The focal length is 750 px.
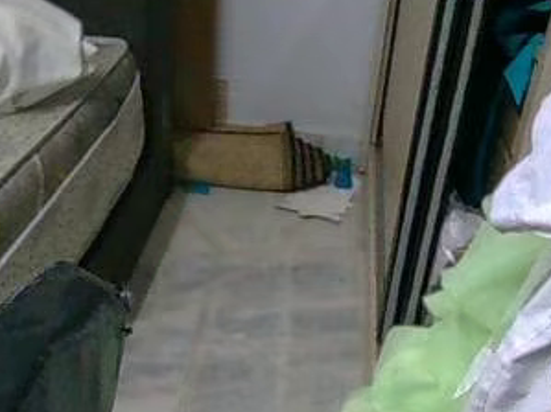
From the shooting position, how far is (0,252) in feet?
3.016

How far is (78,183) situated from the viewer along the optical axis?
44.78 inches

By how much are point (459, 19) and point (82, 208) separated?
61.1cm

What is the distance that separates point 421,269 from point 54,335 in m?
1.033

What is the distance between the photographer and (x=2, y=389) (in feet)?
0.221

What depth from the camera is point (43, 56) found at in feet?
3.683

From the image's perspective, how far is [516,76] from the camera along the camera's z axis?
40.06 inches

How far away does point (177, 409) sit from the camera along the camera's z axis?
1.150 meters

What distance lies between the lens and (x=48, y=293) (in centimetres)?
8.5

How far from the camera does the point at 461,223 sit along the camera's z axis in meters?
1.036

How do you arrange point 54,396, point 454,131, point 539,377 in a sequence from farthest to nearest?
point 454,131
point 539,377
point 54,396

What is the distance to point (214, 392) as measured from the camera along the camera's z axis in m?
1.188

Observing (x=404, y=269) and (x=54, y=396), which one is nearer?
(x=54, y=396)

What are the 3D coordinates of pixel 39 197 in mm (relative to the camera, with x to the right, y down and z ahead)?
(-314, -9, 1023)

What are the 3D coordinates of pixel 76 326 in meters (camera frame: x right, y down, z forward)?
(-0.021, 0.013, 0.080)

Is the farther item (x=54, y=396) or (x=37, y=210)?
(x=37, y=210)

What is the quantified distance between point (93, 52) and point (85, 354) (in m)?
1.154

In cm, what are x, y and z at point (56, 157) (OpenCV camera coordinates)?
(-30.6, -6.6, 107.7)

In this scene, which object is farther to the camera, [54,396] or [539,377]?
[539,377]

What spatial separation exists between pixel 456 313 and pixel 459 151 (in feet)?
1.185

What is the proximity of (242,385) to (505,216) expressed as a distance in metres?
0.786

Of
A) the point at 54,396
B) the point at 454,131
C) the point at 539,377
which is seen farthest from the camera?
the point at 454,131

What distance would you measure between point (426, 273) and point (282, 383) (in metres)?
0.316
